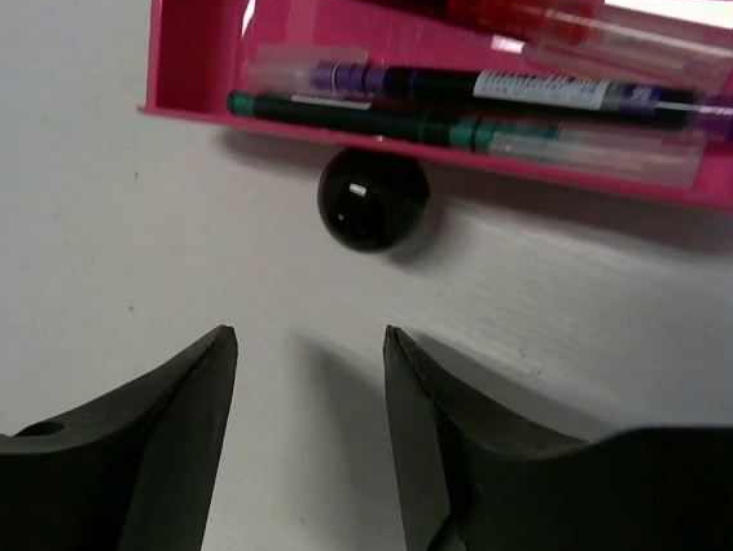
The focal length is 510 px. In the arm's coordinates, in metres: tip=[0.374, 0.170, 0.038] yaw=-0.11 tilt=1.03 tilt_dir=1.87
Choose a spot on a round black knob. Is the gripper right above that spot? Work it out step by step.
Round black knob: at (374, 195)
Spot straight below the gripper: (354, 334)
Gap right in the image ~ 0.025 m
Gap up in the image ~ 0.039 m
Image right, in the arm's axes = (cos(yaw), sin(yaw)) = (cos(-0.11), sin(-0.11)) = (0.994, -0.110)
Image up, in the arm's axes = (-sin(yaw), cos(yaw)) = (0.110, 0.994)
Move = gap right * image right + gap up * image up = 0.025 * (0.994, -0.110) + 0.039 * (0.110, 0.994) = (0.029, 0.036) m
Target = tip + move = (0.374, 0.170) + (0.029, 0.036) = (0.403, 0.206) m
Length of the move = sqrt(0.029**2 + 0.036**2) = 0.046 m
Lined up (within 0.02 m)? 0.046 >= 0.02, so no
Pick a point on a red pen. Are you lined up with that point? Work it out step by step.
Red pen: at (573, 33)
Spot straight below the gripper: (354, 334)
Gap right in the image ~ 0.070 m
Gap up in the image ~ 0.077 m
Image right, in the arm's axes = (cos(yaw), sin(yaw)) = (cos(-0.11), sin(-0.11)) = (0.994, -0.110)
Image up, in the arm's axes = (-sin(yaw), cos(yaw)) = (0.110, 0.994)
Move = gap right * image right + gap up * image up = 0.070 * (0.994, -0.110) + 0.077 * (0.110, 0.994) = (0.078, 0.069) m
Target = tip + move = (0.374, 0.170) + (0.078, 0.069) = (0.452, 0.239) m
Length of the move = sqrt(0.078**2 + 0.069**2) = 0.104 m
Lined up (within 0.02 m)? 0.104 >= 0.02, so no
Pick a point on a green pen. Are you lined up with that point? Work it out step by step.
Green pen: at (648, 158)
Spot straight below the gripper: (354, 334)
Gap right in the image ~ 0.084 m
Gap up in the image ~ 0.047 m
Image right, in the arm's axes = (cos(yaw), sin(yaw)) = (cos(-0.11), sin(-0.11)) = (0.994, -0.110)
Image up, in the arm's axes = (-sin(yaw), cos(yaw)) = (0.110, 0.994)
Move = gap right * image right + gap up * image up = 0.084 * (0.994, -0.110) + 0.047 * (0.110, 0.994) = (0.089, 0.037) m
Target = tip + move = (0.374, 0.170) + (0.089, 0.037) = (0.463, 0.207) m
Length of the move = sqrt(0.089**2 + 0.037**2) = 0.096 m
Lined up (within 0.02 m)? 0.096 >= 0.02, so no
